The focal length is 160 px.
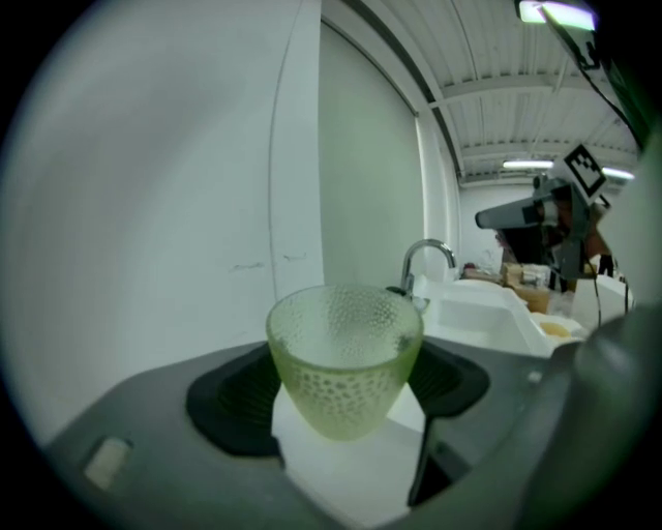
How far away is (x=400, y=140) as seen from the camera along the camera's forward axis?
0.952 metres

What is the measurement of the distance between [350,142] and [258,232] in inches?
23.28

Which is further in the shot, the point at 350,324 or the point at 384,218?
the point at 384,218

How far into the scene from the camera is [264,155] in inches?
8.38

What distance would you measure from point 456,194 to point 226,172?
3.324 metres

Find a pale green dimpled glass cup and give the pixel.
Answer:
(344, 357)

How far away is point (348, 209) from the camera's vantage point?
56.0cm

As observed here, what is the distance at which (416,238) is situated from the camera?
124.8cm

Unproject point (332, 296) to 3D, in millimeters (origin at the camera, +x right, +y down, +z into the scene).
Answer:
(-1, 24, 115)

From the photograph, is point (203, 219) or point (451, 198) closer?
point (203, 219)

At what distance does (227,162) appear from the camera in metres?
0.175

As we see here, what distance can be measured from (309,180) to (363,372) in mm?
312

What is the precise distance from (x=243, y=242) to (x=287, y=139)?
0.205m

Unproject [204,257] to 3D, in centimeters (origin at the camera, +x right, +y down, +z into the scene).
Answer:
(-17.1, -0.9, 17.2)

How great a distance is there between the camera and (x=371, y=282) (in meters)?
0.733

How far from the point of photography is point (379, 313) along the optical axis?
0.111 m

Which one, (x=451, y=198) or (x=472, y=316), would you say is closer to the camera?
(x=472, y=316)

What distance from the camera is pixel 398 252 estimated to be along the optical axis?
0.957 meters
